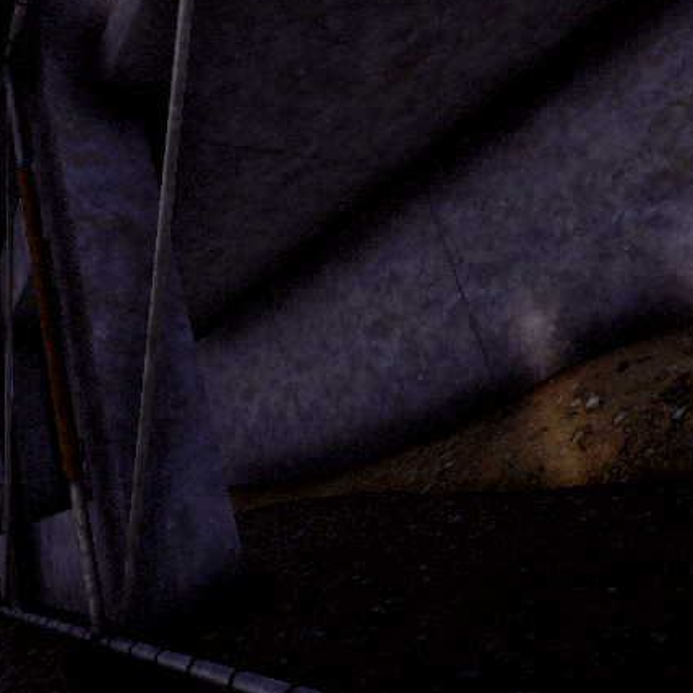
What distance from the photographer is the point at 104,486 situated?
11.1ft

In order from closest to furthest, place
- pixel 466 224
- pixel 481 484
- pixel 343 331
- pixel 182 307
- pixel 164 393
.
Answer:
pixel 164 393 → pixel 182 307 → pixel 481 484 → pixel 466 224 → pixel 343 331

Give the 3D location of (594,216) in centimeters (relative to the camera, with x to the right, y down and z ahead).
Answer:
(244, -128, 483)

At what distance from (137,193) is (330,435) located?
5.57 meters

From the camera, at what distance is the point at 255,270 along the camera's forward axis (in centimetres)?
824

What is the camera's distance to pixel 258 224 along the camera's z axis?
6594 mm

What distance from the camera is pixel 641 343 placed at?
4236 mm

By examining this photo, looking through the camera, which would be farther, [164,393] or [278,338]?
[278,338]

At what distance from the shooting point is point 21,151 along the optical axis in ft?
11.5

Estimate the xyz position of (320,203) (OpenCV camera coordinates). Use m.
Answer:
(-0.32, -1.84, 6.48)

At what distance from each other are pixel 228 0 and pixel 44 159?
5.78 feet

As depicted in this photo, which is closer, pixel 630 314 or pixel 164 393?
pixel 164 393

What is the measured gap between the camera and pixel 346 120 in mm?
4803

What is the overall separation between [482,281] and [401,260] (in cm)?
131

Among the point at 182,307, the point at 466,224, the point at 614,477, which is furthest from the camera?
the point at 466,224

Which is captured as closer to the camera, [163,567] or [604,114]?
[163,567]

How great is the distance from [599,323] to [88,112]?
475 centimetres

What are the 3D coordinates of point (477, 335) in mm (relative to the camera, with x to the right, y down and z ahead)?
(1566, -154, 6085)

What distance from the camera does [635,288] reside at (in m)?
4.67

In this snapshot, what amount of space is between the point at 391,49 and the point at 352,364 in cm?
473

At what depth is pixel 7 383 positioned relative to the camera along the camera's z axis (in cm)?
488

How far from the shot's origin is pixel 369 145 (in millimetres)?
5368

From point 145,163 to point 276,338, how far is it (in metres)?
5.68
